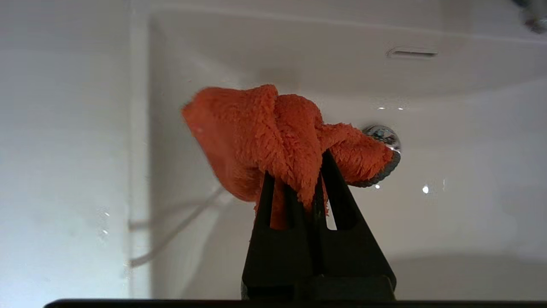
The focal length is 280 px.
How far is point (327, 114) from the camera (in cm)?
40.6
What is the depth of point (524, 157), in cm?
43.0
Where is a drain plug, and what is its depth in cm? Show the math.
Position in the image: (383, 133)
Edges: (368, 126), (400, 144)
Size in pixels = sqrt((400 - 368)**2 + (144 - 126)**2) = 37 px
True size ~ 5.7 cm
Depth = focal length * true size / size in pixels = 280 * 5.7 / 37 = 43.1 cm
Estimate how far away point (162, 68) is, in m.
0.275
